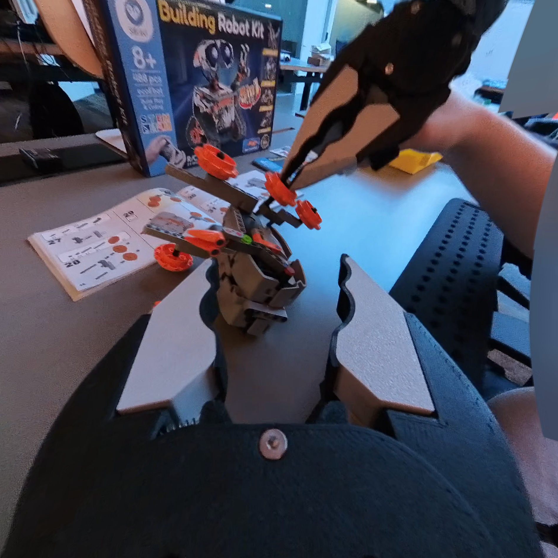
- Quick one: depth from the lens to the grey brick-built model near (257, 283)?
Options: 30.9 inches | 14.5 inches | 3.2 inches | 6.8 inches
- 6.8 inches
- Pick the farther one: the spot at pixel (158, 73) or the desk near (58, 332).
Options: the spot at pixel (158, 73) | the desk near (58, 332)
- the spot at pixel (158, 73)
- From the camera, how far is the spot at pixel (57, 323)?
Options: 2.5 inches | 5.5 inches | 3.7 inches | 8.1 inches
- 8.1 inches
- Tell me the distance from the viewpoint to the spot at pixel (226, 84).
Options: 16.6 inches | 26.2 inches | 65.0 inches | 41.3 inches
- 16.6 inches
